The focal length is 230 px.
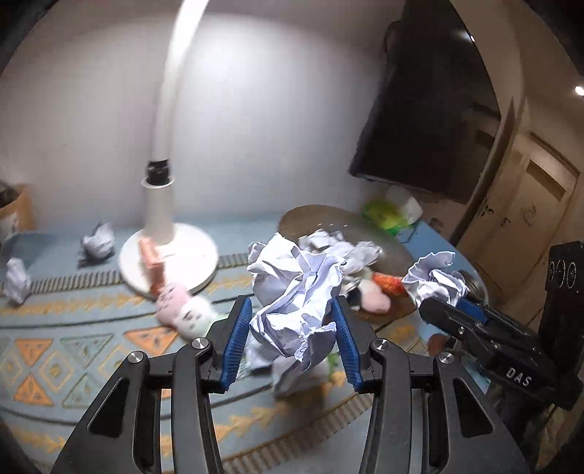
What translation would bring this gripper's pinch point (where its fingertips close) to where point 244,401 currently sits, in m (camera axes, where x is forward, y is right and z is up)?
(0.059, -0.048, -0.132)

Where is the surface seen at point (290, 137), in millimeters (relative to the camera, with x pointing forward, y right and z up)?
(393, 1, 200)

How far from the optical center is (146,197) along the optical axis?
257 mm

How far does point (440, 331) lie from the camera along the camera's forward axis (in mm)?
341

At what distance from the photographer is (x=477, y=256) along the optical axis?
2.47 meters

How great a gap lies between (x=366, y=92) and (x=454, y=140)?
32.4 centimetres

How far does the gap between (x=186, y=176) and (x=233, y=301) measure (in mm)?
223

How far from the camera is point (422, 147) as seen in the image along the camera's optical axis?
0.42 m

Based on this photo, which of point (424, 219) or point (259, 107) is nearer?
point (259, 107)

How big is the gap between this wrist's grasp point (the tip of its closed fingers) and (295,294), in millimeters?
23

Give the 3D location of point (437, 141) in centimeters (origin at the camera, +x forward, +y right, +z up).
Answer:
(43.7, 37.8, 26.0)

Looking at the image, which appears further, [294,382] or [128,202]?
[128,202]

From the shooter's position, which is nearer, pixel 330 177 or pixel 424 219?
pixel 330 177

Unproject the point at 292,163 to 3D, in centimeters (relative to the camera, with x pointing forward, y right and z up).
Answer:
(43.3, 0.5, 16.1)

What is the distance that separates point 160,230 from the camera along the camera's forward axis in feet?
0.96

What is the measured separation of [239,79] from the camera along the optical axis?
0.911 ft

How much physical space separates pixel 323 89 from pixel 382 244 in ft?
1.09

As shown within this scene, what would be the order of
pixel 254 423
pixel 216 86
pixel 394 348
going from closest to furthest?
pixel 394 348 → pixel 254 423 → pixel 216 86

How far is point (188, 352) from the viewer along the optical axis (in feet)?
0.23

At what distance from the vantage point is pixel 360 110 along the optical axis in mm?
418

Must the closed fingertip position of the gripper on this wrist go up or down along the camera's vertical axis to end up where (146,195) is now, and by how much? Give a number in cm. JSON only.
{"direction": "up", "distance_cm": 10.0}

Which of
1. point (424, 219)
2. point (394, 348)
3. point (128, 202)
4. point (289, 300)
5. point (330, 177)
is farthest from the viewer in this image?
point (424, 219)

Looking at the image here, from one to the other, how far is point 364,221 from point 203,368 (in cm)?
44.7

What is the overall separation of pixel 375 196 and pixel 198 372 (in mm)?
675

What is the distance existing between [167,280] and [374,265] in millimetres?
368

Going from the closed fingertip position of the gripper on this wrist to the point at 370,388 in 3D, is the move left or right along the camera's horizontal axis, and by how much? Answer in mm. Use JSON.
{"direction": "right", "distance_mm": 28}

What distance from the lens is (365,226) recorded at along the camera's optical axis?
458mm
